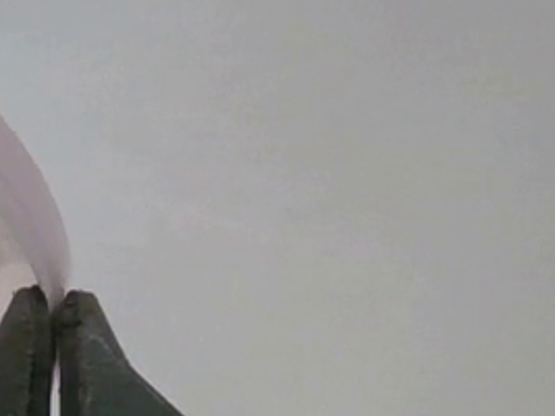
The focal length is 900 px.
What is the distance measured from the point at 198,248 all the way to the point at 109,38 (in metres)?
0.08

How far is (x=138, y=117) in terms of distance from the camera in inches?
10.77

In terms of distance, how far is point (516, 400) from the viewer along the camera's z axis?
389 mm

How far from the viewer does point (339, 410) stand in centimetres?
36.1

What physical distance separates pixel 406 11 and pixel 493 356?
151 millimetres

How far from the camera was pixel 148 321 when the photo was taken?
1.021ft

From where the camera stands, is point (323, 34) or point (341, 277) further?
point (341, 277)

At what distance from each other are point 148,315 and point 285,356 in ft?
0.19

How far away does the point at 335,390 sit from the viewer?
35.6 cm

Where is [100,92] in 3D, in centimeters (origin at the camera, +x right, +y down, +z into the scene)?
(-5.3, -3.5, 26.5)

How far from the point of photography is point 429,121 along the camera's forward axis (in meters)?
0.31

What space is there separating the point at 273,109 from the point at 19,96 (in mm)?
80

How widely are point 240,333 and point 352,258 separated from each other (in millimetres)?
47

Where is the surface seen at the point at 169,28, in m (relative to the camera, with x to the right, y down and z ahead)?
(-0.032, -0.053, 0.264)

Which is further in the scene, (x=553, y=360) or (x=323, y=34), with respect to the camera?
(x=553, y=360)

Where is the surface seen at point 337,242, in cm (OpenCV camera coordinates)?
(1.9, 1.2, 32.2)

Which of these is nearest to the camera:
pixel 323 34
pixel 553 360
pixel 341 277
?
pixel 323 34

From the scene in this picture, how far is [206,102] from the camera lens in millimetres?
280

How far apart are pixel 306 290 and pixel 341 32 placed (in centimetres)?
9.4

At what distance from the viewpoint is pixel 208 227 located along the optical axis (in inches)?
11.87

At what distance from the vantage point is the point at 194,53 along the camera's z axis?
270 millimetres

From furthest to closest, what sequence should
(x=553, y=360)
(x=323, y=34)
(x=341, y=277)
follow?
(x=553, y=360) → (x=341, y=277) → (x=323, y=34)
